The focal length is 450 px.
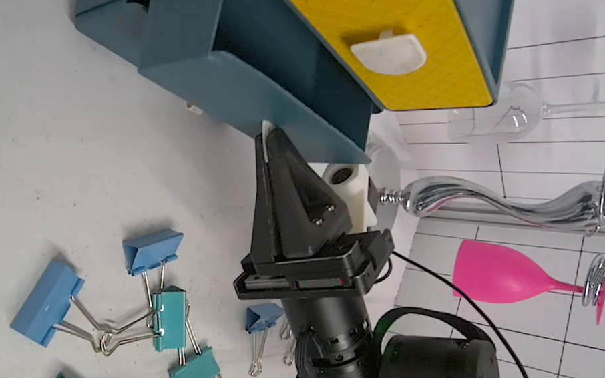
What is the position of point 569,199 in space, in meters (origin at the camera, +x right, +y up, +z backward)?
(0.309, -0.018, -0.634)

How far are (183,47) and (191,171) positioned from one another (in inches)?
7.43

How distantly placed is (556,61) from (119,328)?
65.0 centimetres

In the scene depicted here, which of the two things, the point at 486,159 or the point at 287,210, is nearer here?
the point at 287,210

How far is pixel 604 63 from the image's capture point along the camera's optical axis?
2.270ft

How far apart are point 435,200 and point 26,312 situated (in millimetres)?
577

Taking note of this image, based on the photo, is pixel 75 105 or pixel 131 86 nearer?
pixel 75 105

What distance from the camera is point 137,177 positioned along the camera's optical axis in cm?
35.0

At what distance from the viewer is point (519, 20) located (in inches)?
26.47

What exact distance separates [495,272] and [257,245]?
1.663ft

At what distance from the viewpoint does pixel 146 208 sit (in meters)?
0.36

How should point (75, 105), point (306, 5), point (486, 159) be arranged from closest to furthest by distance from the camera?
point (306, 5) < point (75, 105) < point (486, 159)

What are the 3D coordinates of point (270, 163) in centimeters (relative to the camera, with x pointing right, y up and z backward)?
(-2.2, 1.4, -28.8)

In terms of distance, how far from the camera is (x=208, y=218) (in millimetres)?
430

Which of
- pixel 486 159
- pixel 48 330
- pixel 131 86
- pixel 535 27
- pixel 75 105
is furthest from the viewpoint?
pixel 486 159

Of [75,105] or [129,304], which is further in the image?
[129,304]

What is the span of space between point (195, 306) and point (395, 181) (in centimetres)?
46.9

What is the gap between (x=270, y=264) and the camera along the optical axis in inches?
11.03

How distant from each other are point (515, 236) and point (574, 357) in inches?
9.12

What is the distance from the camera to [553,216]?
2.096ft

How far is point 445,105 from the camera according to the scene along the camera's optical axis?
13.41 inches

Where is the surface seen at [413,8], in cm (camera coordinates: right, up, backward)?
(4.8, 7.8, -24.2)

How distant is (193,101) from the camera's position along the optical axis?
0.924ft
